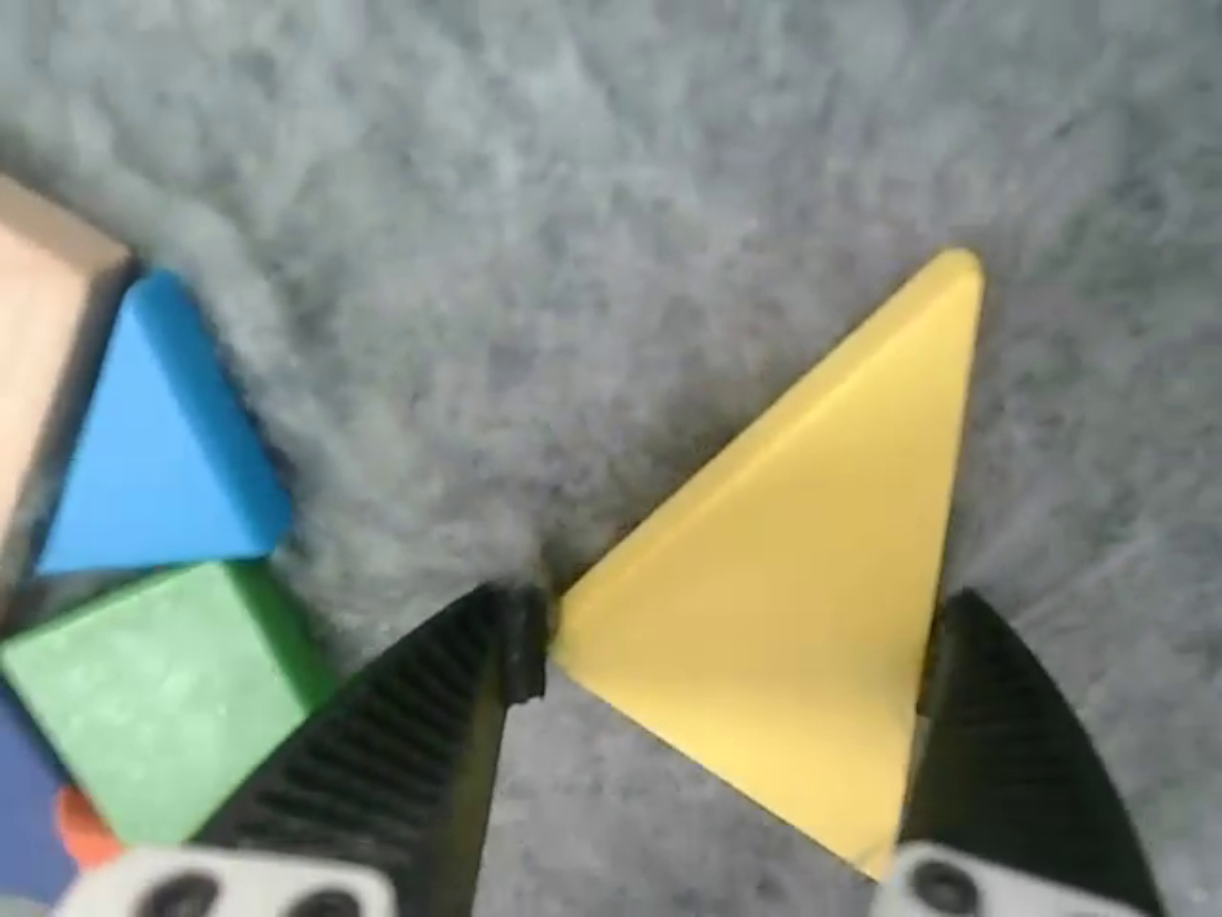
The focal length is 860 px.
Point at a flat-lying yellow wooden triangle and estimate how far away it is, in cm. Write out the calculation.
Position in the image: (753, 625)
Endpoints: (645, 519), (938, 566)
Apparent span = sqrt((938 - 645)^2 + (566 - 519)^2) = 297 px
Physical span ≈ 3.6 cm
Distance from the camera = focal length * physical span / apparent span = 860 * 3.6 / 297 = 10.4 cm
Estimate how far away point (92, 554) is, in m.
0.107
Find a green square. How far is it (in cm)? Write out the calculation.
Position in the image: (176, 679)
Endpoints: (65, 761), (297, 606)
Apparent span = sqrt((297 - 65)^2 + (761 - 606)^2) = 279 px
Physical span ≈ 3.9 cm
Distance from the camera = focal length * physical span / apparent span = 860 * 3.9 / 279 = 12.0 cm
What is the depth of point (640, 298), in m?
0.097
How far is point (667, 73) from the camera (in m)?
0.087
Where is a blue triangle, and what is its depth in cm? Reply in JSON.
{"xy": [172, 478], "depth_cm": 10.0}
